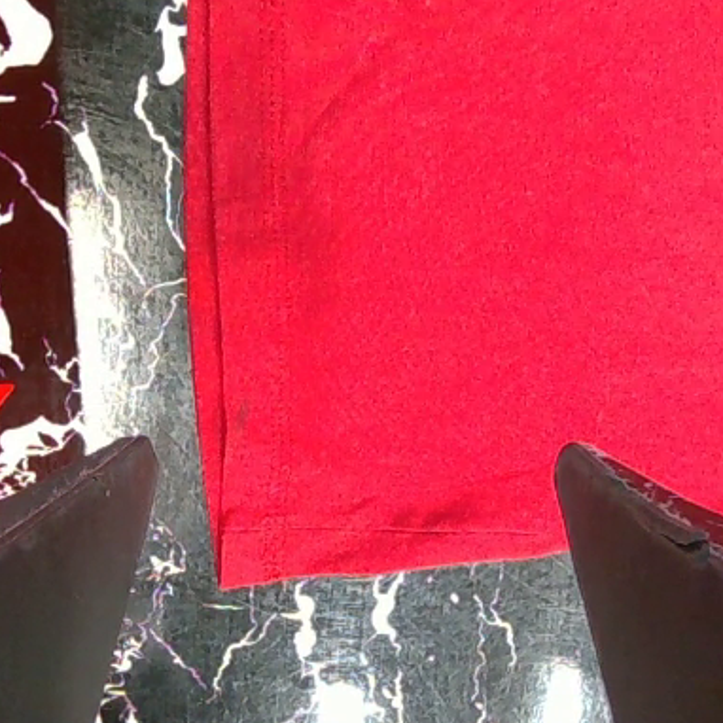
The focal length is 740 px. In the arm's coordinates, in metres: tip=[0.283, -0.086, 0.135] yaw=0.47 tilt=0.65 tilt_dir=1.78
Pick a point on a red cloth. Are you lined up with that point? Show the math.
Red cloth: pixel (608, 176)
Where the gripper would land if lowered straight down: (292, 342)
Error right in the image ≈ 0.117 m
Error up in the image ≈ 0.061 m
Image right, in the arm's axes = (cos(yaw), sin(yaw)) = (cos(0.47), sin(0.47)) = (0.892, 0.453)
Image up, in the arm's axes = (-sin(yaw), cos(yaw)) = (-0.453, 0.892)
Move = error right × image right + error up × image up = 0.117 × (0.892, 0.453) + 0.061 × (-0.453, 0.892) = (0.077, 0.107) m
Goal = tip + move = (0.283, -0.086) + (0.077, 0.107) = (0.360, 0.021) m
Length of the move = √(0.077² + 0.107²) = 0.132 m
Lined up (within 0.02 m)? 0.132 ≥ 0.02, so no
